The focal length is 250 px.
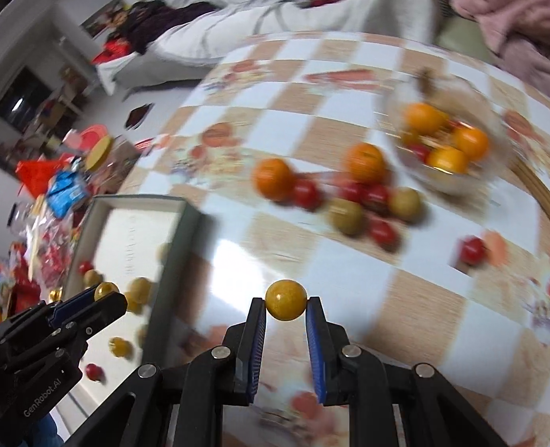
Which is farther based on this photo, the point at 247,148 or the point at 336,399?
the point at 247,148

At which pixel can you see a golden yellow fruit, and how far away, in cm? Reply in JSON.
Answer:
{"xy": [286, 300], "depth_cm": 11.2}

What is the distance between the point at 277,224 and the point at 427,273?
0.132 meters

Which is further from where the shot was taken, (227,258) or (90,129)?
(90,129)

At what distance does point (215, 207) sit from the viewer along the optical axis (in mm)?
247

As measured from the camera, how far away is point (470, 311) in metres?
0.131

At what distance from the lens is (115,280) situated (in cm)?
25.5

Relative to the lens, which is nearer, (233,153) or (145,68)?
(233,153)

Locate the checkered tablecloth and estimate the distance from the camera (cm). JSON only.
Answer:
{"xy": [409, 314], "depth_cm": 14.9}

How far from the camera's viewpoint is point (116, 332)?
22.4 cm

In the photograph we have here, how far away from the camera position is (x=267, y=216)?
8.73 inches

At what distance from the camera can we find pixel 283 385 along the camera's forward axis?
0.157 metres

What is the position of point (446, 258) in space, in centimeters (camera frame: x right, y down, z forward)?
(13.2, 2.5, 15.4)

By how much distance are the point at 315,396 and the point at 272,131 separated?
262mm

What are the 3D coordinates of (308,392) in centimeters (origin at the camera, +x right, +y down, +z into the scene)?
(2.4, 12.4, 14.9)

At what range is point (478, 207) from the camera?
0.158 m

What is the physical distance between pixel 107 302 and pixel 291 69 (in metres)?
0.360

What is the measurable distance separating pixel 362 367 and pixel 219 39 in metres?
1.206

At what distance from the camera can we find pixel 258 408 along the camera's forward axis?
15.4cm
